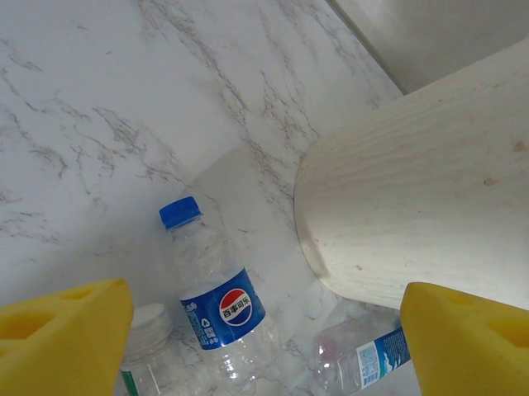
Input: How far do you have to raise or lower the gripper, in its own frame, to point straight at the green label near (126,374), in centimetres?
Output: Move the gripper 13.0 cm down.
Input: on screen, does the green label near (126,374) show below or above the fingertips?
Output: The green label near (126,374) appears below the fingertips in the image.
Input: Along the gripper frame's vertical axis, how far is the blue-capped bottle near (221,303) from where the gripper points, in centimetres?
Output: Move 11.0 cm down.
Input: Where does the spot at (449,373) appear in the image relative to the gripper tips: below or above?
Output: The spot at (449,373) appears below the gripper tips in the image.
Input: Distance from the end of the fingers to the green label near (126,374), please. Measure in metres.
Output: Looks like 0.167 m.
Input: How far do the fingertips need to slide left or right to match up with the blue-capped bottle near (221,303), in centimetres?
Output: It comes to 3.3 cm left.
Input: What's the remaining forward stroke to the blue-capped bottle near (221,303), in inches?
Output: Approximately 3.8 in.
